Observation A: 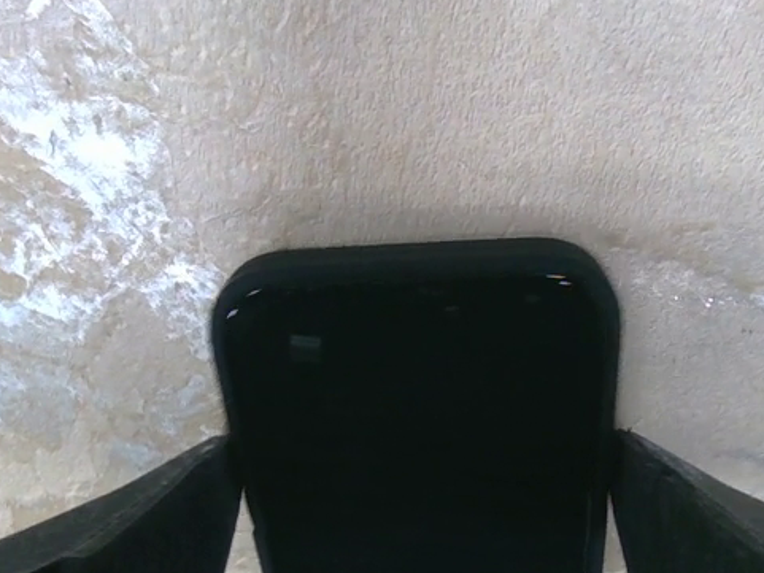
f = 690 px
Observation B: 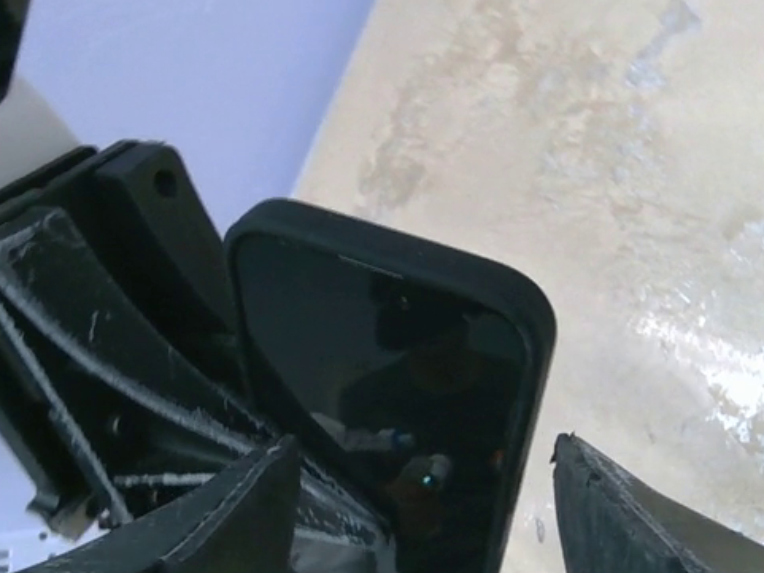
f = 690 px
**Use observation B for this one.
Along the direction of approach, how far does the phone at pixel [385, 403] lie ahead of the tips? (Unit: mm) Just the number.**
17

